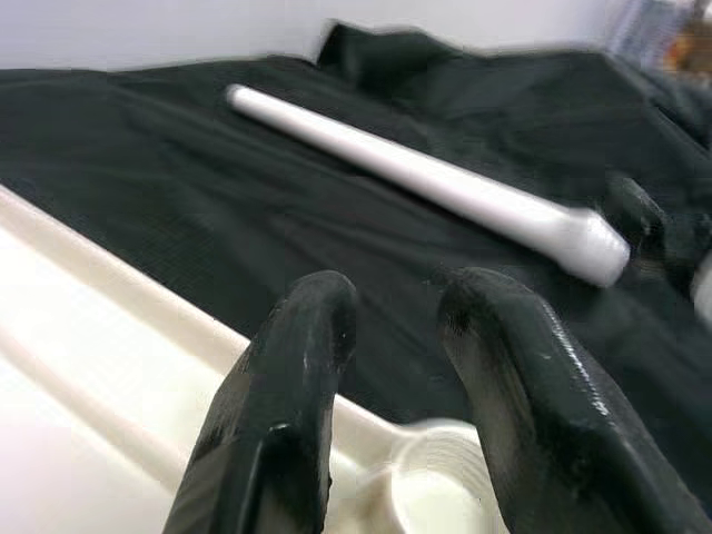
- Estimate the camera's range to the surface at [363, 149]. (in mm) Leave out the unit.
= 396
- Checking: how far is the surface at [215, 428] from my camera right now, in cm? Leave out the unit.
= 6.1
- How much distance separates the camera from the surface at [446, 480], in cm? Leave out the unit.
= 15.4
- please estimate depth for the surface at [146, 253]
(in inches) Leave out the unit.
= 9.4
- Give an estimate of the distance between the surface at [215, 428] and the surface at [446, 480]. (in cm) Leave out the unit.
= 11.6
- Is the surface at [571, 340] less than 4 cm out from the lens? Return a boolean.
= false
